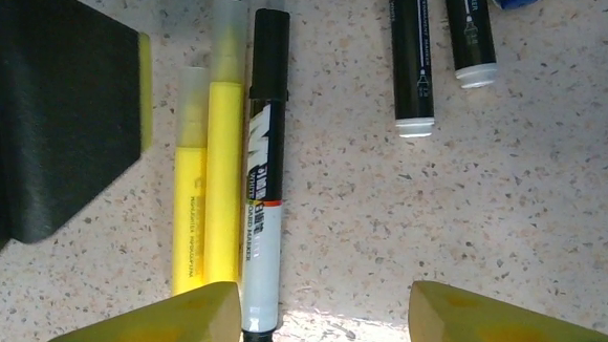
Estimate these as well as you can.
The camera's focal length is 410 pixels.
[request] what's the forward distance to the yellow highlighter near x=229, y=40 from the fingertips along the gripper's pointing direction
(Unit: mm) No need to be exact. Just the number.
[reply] 112
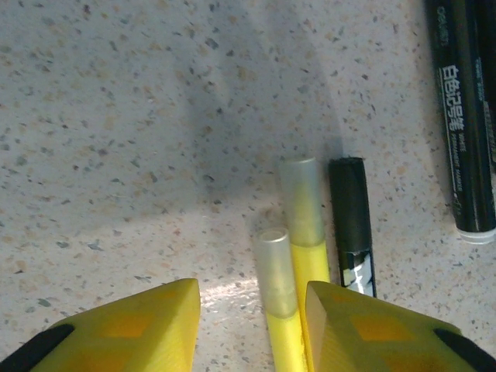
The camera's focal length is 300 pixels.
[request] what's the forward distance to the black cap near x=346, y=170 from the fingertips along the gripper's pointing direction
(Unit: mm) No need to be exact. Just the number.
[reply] 43
